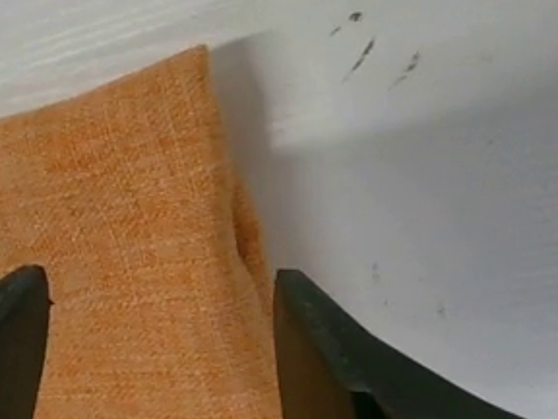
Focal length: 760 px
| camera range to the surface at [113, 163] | 22 centimeters |
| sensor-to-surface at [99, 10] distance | 24 centimeters |
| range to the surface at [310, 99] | 23 centimeters |
